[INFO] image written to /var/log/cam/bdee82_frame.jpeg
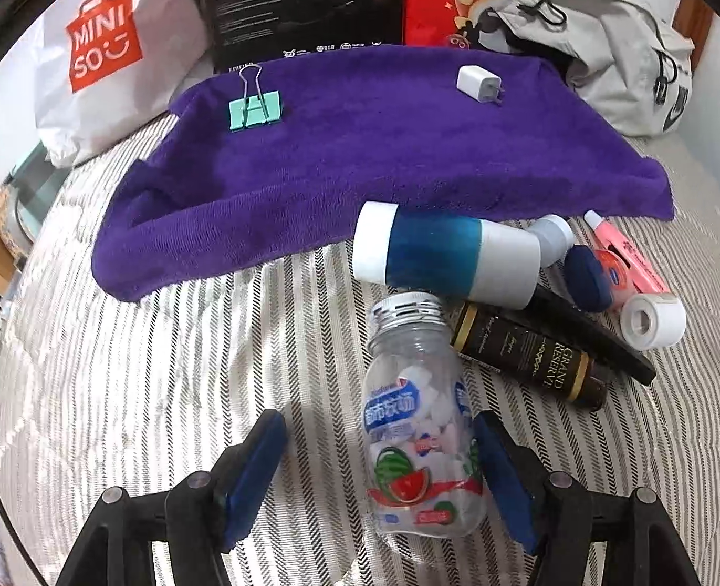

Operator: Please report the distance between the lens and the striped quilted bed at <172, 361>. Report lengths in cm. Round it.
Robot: 14 cm
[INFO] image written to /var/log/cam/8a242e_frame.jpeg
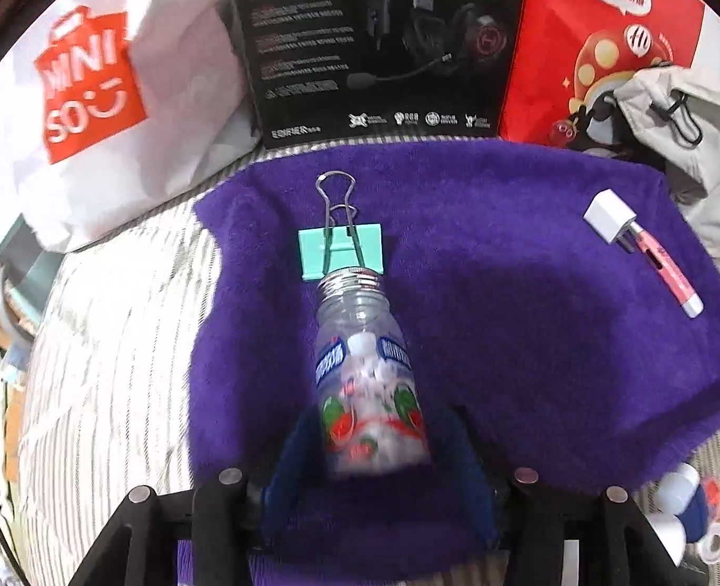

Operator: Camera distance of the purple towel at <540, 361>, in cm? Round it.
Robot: 14 cm
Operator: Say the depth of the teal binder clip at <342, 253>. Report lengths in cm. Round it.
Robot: 16 cm
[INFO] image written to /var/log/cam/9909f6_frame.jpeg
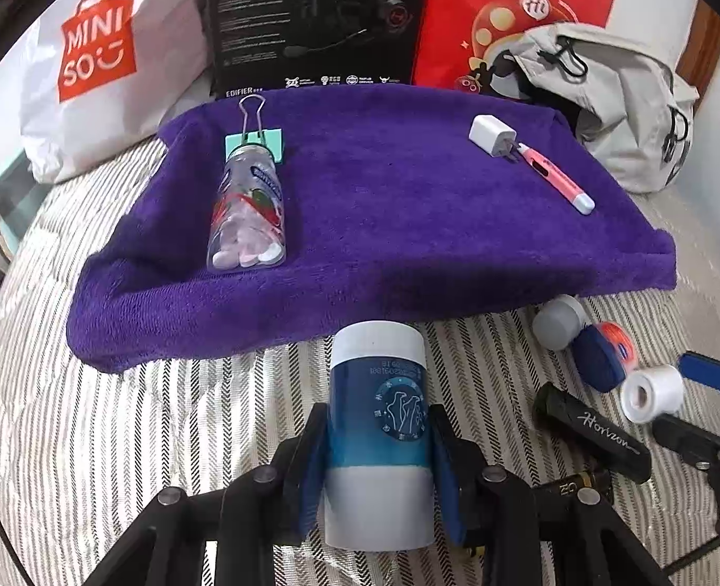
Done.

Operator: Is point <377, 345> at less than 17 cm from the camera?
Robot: Yes
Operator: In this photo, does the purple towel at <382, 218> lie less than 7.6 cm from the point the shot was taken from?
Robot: No
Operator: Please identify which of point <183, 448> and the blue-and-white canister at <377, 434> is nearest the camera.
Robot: The blue-and-white canister at <377, 434>
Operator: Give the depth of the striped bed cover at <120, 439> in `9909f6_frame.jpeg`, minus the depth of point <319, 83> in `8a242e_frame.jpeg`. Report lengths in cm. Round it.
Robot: -10 cm
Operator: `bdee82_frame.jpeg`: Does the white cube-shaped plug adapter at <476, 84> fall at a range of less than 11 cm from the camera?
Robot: No
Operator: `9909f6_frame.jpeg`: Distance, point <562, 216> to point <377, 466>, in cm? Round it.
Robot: 21 cm
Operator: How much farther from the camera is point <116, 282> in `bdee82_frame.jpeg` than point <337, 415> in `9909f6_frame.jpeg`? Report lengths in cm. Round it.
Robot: 4 cm
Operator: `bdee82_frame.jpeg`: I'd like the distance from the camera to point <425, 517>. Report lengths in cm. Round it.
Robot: 8 cm
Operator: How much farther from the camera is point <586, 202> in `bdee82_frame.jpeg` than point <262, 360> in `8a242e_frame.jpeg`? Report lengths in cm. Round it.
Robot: 3 cm
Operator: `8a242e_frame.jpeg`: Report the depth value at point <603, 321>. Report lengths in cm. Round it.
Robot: 14 cm
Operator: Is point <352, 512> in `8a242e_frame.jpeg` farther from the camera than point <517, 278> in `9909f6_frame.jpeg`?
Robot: No
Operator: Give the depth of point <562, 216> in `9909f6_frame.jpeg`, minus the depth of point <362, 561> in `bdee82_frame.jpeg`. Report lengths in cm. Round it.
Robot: 11 cm
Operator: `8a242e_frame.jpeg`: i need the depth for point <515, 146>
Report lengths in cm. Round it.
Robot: 19 cm
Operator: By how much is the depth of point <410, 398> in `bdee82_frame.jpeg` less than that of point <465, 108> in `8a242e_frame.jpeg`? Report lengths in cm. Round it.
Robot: 14 cm
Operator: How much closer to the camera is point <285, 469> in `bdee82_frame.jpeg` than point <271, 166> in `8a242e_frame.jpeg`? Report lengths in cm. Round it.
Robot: 7 cm
